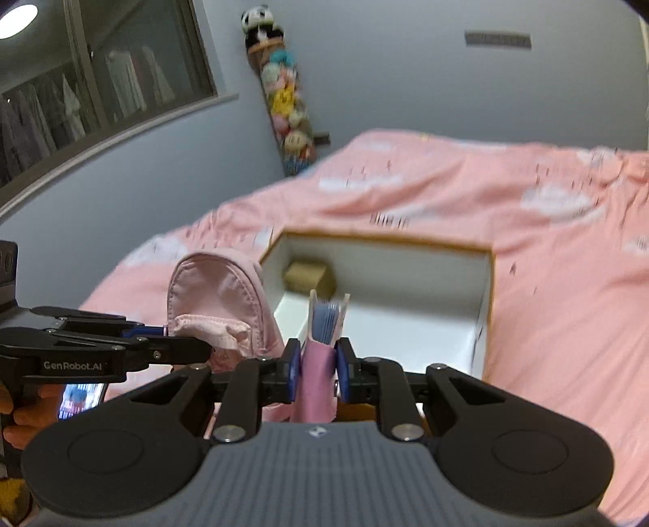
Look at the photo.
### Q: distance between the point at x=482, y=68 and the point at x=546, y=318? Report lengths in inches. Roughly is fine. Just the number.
72

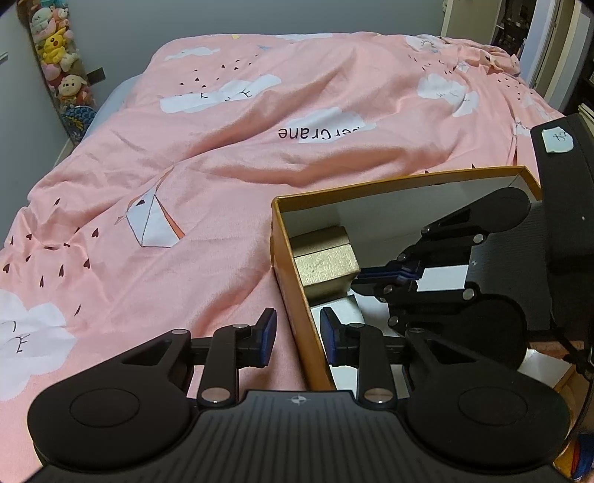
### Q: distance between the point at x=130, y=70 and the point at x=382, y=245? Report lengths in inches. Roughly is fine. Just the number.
74

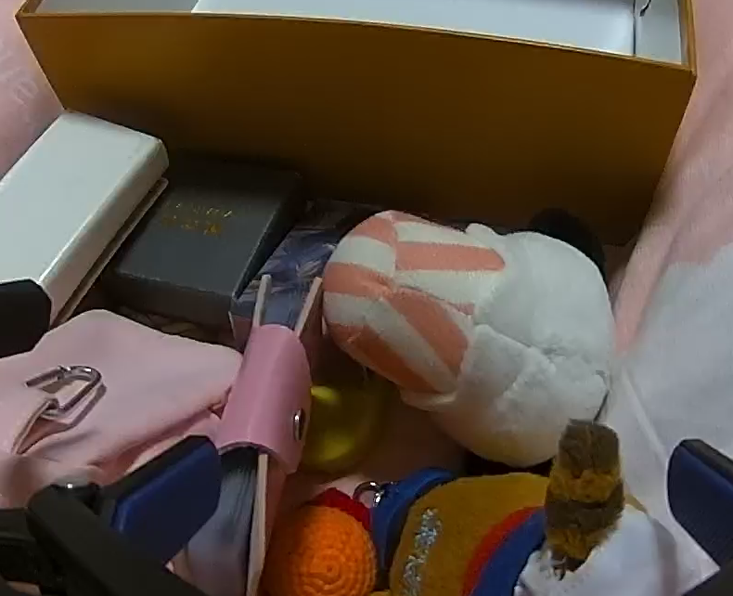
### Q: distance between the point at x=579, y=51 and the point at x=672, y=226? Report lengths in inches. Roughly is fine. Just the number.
3

